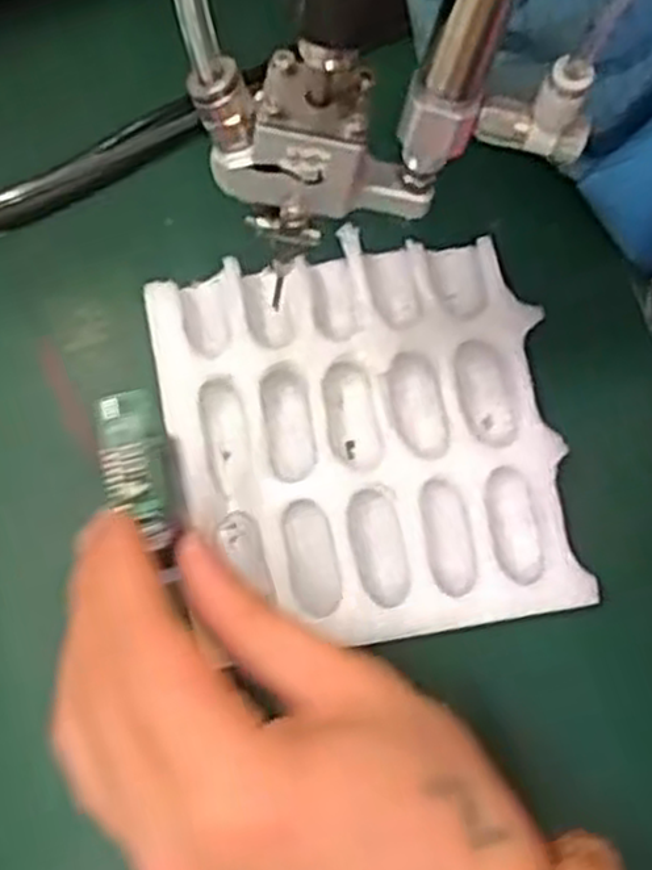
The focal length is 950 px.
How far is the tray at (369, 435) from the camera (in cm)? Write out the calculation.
Endpoints: (343, 225), (429, 633)
Actual size: about 14.2 cm
Size in pixels = sqrt((429 - 343)^2 + (633 - 225)^2) = 417 px
Depth = focal length * actual size / size in pixels = 950 * 14.2 / 417 = 32.4 cm
